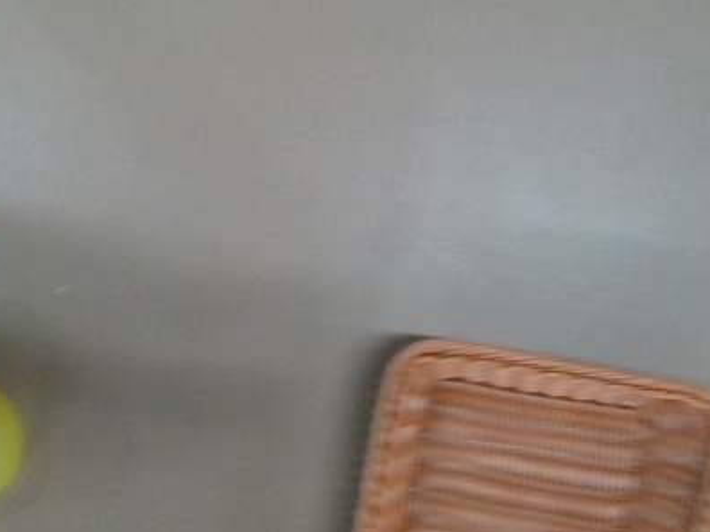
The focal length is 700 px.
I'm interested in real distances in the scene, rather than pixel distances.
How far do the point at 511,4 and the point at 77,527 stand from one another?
517 mm

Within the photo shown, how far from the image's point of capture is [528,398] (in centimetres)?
51.9

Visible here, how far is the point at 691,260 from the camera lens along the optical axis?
518mm

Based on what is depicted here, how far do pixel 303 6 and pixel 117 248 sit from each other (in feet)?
0.741

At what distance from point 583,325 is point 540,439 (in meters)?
0.093

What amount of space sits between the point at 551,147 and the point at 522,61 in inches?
2.59

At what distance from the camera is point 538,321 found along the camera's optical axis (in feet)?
1.709

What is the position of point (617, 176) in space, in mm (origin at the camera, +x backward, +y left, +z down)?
(-517, -194, -66)

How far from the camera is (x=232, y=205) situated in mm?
522

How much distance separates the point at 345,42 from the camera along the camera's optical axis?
0.517m

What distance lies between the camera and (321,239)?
521 millimetres

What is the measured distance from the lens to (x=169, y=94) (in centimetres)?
52.0

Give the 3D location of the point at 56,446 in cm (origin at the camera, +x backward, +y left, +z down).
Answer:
(-53.3, 23.4, 14.2)

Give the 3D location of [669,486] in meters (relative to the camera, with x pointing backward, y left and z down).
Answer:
(-0.493, -0.230, 0.161)

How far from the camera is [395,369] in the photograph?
471 mm

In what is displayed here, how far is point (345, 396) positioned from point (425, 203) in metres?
0.158

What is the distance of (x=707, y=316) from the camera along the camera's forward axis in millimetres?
519

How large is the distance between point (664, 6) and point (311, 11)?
256 millimetres
